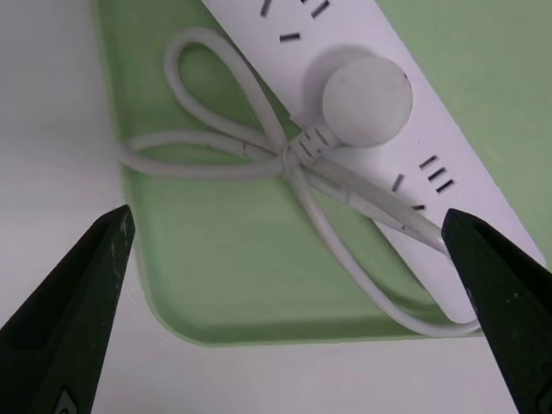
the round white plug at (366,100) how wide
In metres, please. Approximately 0.031 metres.
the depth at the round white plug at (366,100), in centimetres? I'd estimate 14.4 centimetres.
